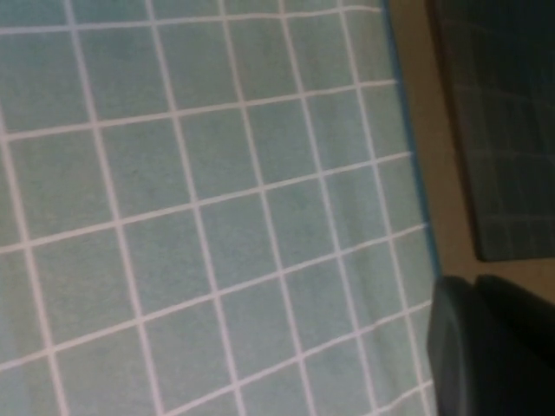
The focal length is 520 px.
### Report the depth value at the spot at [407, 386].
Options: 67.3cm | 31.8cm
31.8cm

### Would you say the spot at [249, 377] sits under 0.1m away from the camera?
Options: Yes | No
No

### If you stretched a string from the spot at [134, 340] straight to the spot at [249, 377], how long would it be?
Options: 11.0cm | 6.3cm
6.3cm

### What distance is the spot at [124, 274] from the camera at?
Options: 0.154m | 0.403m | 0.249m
0.249m

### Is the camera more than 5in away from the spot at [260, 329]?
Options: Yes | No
Yes

